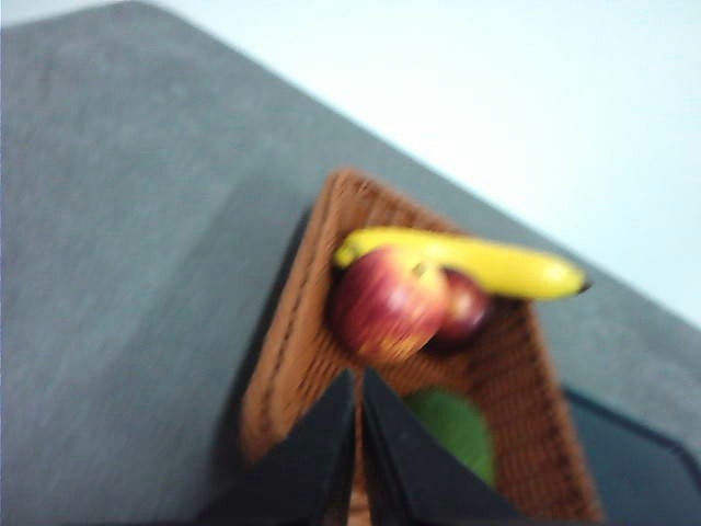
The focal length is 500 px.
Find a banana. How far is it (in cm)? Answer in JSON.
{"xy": [471, 263], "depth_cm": 38.6}
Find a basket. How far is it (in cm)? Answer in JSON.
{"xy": [285, 362], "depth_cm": 21.5}
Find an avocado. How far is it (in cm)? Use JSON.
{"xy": [455, 430], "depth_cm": 24.5}
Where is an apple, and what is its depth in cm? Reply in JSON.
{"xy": [386, 305], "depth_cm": 29.1}
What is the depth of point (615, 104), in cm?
65.0
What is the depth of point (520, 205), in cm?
74.6
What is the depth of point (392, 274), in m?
0.297
